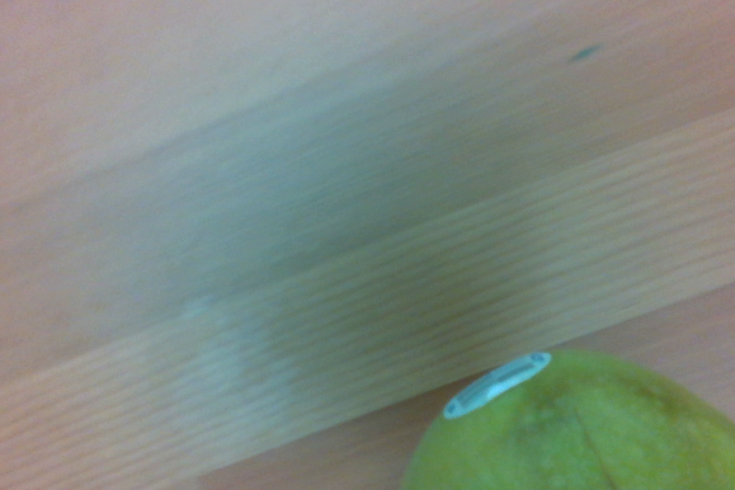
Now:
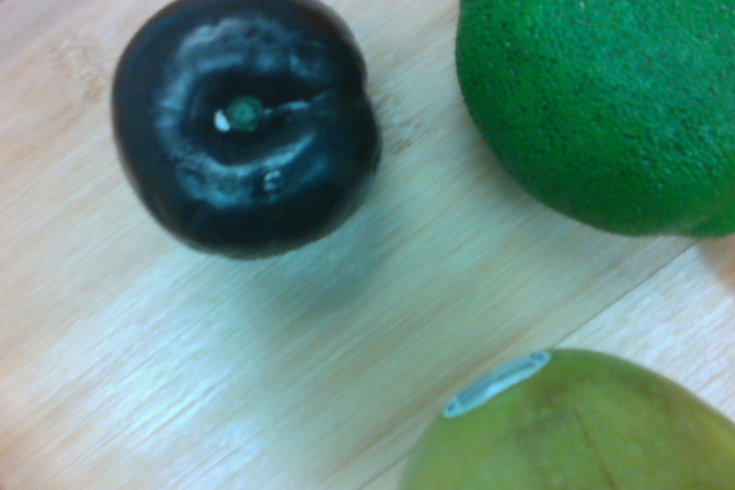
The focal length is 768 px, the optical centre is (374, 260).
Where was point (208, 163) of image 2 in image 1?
out of view
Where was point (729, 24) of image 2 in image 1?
out of view
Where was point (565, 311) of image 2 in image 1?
out of view
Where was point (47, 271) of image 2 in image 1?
out of view
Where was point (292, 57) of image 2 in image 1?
out of view
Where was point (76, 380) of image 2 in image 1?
out of view
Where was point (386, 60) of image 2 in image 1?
out of view
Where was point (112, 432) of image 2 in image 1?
out of view
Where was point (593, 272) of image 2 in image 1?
out of view
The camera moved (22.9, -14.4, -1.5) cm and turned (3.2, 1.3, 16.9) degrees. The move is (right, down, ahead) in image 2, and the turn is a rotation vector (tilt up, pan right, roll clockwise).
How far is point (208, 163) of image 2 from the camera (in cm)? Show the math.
Match in image 1: out of view, so can't triangulate
Depth by eye ≈ 16.3 cm
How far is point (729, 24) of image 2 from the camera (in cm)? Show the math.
Match in image 1: out of view, so can't triangulate
Depth by eye ≈ 16.0 cm
